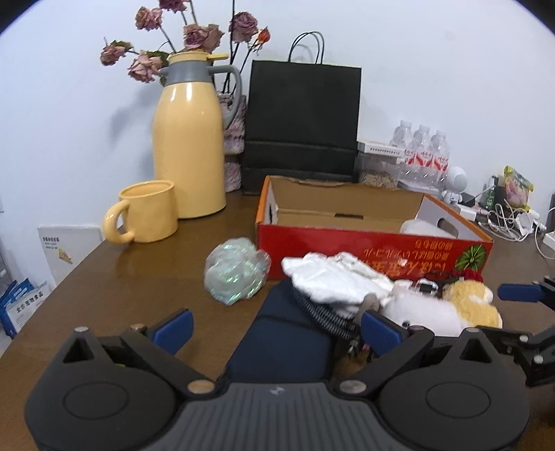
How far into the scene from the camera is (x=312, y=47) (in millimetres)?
517

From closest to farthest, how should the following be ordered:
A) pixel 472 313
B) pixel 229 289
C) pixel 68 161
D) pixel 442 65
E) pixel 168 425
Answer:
pixel 168 425
pixel 472 313
pixel 229 289
pixel 442 65
pixel 68 161

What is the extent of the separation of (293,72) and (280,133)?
0.494 ft

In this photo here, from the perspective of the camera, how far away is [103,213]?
742mm

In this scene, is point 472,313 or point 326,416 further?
point 472,313

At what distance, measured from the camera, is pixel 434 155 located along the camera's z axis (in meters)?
0.598

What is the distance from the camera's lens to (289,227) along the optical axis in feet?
0.860

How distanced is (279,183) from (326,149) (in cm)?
17.2

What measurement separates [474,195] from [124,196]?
3.231 ft

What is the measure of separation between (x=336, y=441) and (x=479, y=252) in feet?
1.164

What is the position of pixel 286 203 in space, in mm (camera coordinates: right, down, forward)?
(16, -89, 483)

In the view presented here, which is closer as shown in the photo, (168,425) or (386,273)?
(168,425)

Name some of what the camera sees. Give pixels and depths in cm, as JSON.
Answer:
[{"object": "dark blue pouch", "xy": [284, 343], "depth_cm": 17.7}, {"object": "yellow jug", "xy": [189, 139], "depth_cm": 38.9}, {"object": "yellow mug", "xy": [149, 212], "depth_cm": 34.6}, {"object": "black paper bag", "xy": [302, 125], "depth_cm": 52.8}, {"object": "crumpled white cloth", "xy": [333, 281], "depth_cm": 20.7}, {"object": "brown worktop", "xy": [104, 288], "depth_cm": 26.0}]

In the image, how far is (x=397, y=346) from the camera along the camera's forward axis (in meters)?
0.079

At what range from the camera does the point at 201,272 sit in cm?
30.7

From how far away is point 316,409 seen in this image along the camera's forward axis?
5.1 cm

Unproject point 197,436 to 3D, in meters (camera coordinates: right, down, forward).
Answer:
(-0.016, 0.038, 0.041)

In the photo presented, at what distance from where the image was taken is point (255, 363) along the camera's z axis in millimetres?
162
